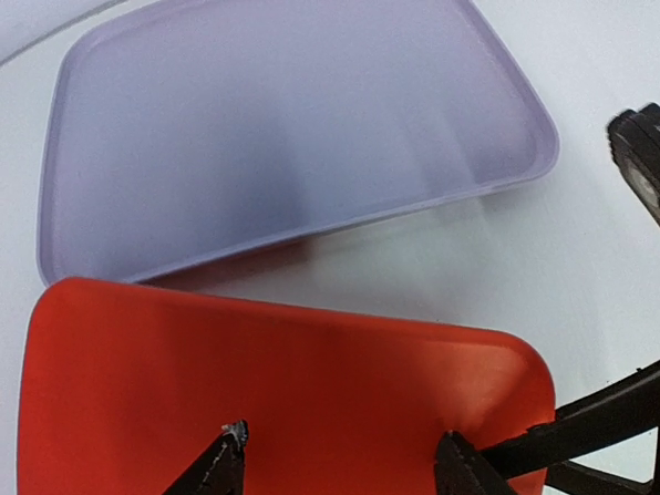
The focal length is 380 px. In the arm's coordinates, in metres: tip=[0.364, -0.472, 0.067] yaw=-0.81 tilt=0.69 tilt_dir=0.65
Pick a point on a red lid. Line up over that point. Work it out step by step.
Red lid: pixel (277, 388)
Going straight down, the gripper lands at: (342, 452)
Gap right in the image ≈ -0.018 m
Gap up in the image ≈ 0.019 m
Image right, in the arm's axes = (cos(yaw), sin(yaw)) = (cos(-0.81), sin(-0.81)) = (0.689, -0.724)
Image up, in the arm's axes = (-sin(yaw), cos(yaw)) = (0.724, 0.689)
Move = gap right × image right + gap up × image up = -0.018 × (0.689, -0.724) + 0.019 × (0.724, 0.689) = (0.001, 0.026) m
Goal = tip + move = (0.364, -0.472) + (0.001, 0.026) = (0.365, -0.446) m
Length of the move = √(0.001² + 0.026²) = 0.026 m
Lined up to begin with (within 0.02 m)? 0.026 ≥ 0.02, so no
